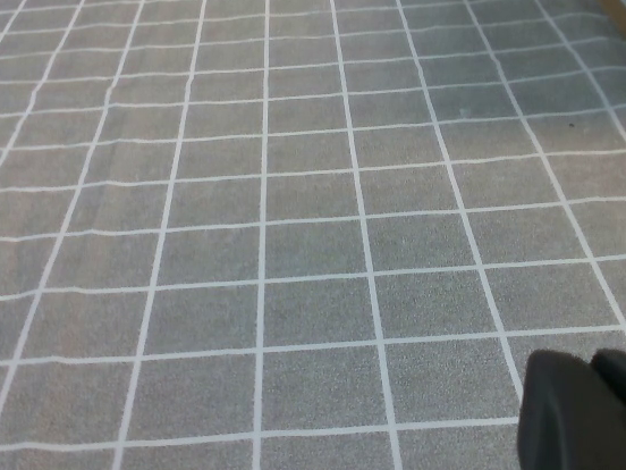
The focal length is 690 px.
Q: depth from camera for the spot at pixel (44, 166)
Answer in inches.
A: 15.1in
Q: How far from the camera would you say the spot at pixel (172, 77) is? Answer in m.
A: 0.451m
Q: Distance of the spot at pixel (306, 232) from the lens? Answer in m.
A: 0.330m
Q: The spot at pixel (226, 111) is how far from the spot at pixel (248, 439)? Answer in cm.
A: 22.8cm
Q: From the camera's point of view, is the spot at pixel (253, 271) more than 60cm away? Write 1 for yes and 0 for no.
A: 0
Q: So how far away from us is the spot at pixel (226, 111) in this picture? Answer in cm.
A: 41.6cm
